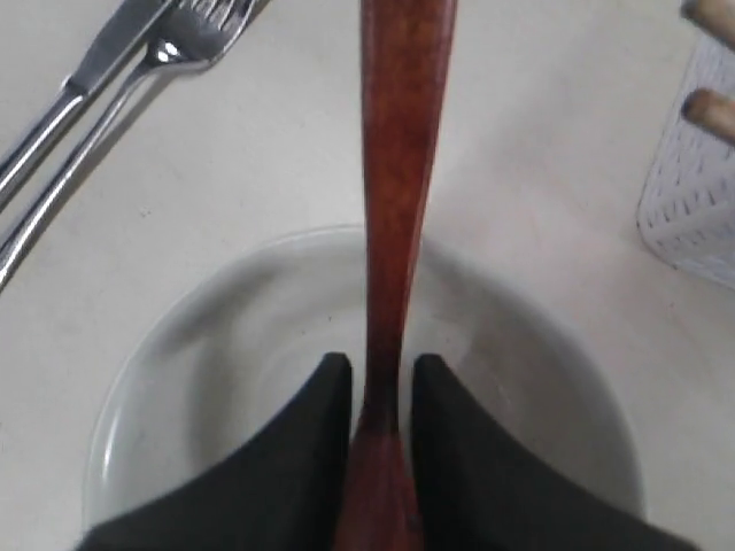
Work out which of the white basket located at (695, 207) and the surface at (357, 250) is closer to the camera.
the white basket located at (695, 207)
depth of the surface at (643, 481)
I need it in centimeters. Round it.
around 17 centimeters
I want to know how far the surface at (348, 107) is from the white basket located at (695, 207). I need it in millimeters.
around 113 millimeters
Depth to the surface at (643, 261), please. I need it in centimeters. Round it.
around 18 centimeters
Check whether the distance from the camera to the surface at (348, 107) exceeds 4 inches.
yep
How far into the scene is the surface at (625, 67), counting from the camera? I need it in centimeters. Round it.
around 19 centimeters
